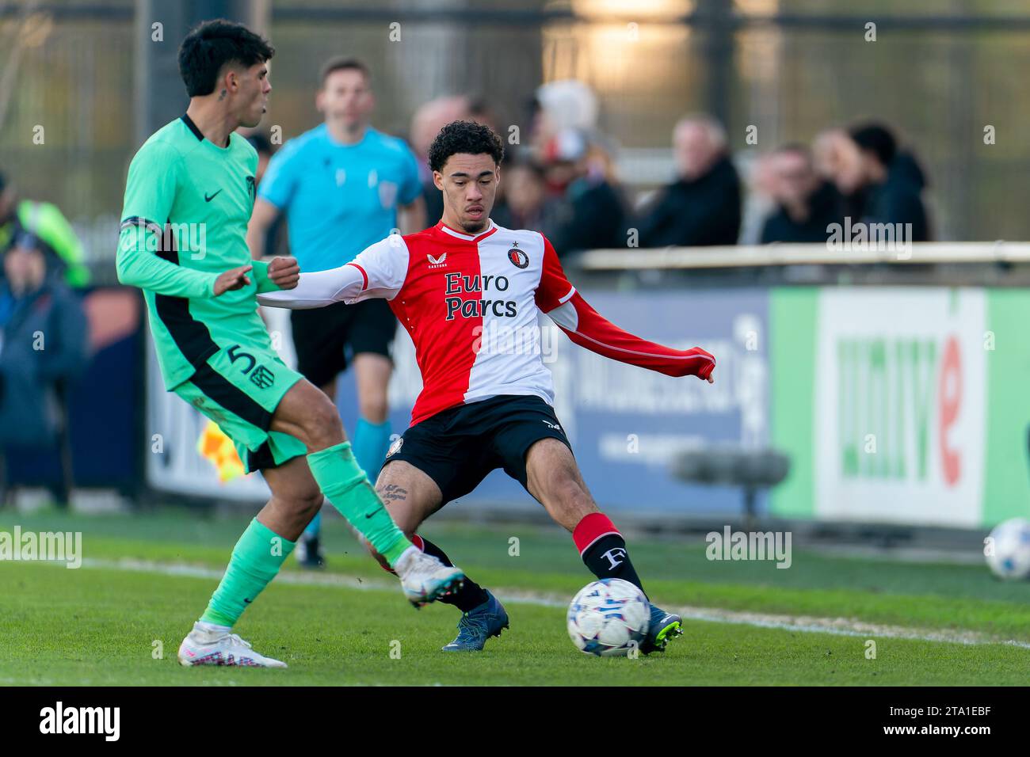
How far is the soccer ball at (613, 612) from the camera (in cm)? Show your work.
Opposite edges: (566, 617), (650, 617)
Actual size ~ 28.6 cm
Apparent size = 650 - 566 = 84 px
Focal length ~ 2030 px
Depth = focal length * actual size / apparent size = 2030 * 28.6 / 84 = 691.2 cm
